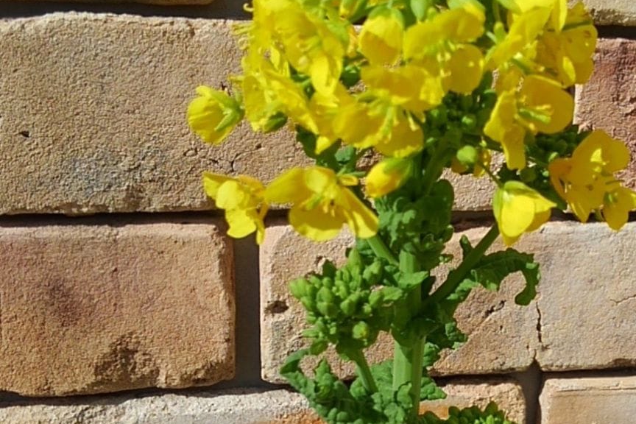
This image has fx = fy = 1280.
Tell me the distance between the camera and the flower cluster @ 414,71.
0.237 m
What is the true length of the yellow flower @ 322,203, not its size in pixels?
0.022 m
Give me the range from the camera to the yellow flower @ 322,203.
0.250 m
